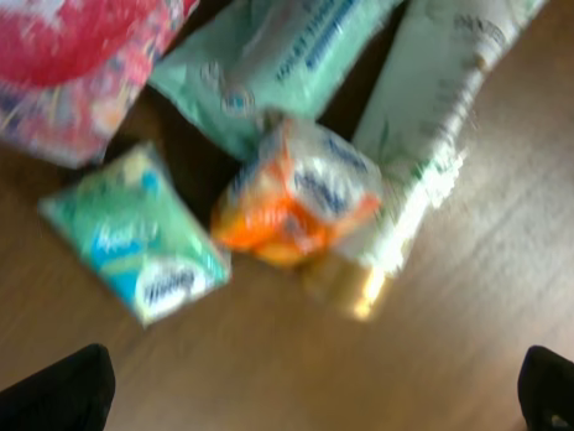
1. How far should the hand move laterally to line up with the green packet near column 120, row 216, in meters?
0.083 m left to line up with the green packet near column 120, row 216.
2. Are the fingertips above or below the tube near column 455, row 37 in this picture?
The fingertips appear below the tube near column 455, row 37 in the picture.
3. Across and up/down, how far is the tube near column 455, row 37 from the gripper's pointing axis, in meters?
To center the tube near column 455, row 37 on the tool axis, the gripper moves 0.065 m right and 0.072 m up.
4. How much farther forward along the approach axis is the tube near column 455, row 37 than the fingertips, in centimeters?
12.8 cm.
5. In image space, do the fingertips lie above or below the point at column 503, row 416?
The fingertips appear above the point at column 503, row 416 in the frame.
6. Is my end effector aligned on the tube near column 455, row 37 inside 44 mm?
No
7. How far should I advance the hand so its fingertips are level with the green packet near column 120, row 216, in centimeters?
That'd be 8.7 cm.
